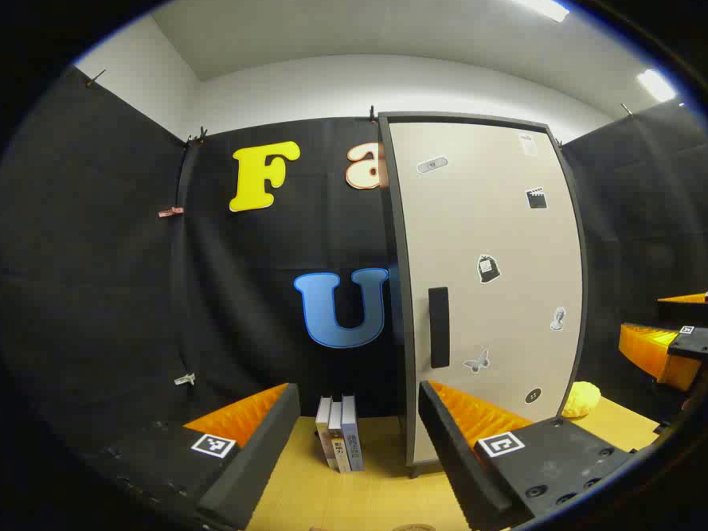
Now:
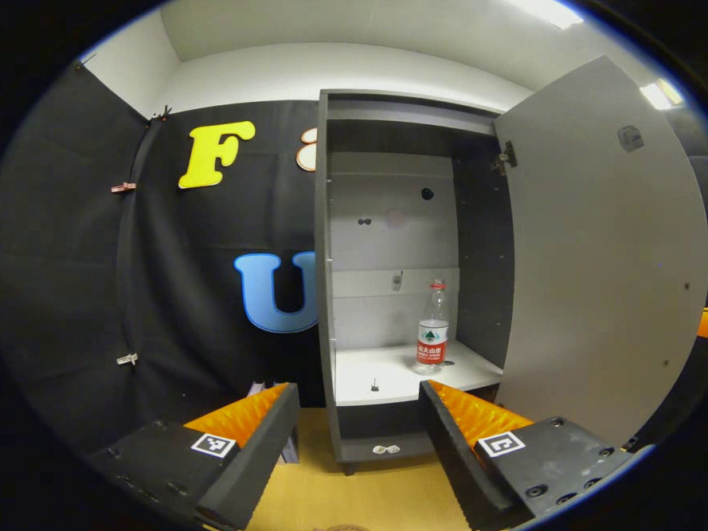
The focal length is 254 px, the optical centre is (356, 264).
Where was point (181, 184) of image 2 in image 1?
[231, 207]
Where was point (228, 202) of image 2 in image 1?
[282, 223]
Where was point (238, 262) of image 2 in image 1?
[298, 282]
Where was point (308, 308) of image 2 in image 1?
[370, 323]
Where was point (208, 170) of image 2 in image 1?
[258, 192]
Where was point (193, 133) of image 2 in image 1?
[237, 155]
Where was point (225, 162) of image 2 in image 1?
[275, 183]
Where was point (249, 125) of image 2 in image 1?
[293, 145]
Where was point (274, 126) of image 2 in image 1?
[317, 145]
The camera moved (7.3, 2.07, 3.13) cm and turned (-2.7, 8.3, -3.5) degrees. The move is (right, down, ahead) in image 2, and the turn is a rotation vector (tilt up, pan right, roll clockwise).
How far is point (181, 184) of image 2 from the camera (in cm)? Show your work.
Same point in image 1: (231, 207)
Lens distortion: too large to triangulate
Depth ≈ 72.7 cm
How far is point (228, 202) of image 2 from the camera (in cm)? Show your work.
Same point in image 1: (282, 223)
Lens distortion: too large to triangulate
Depth ≈ 76.8 cm
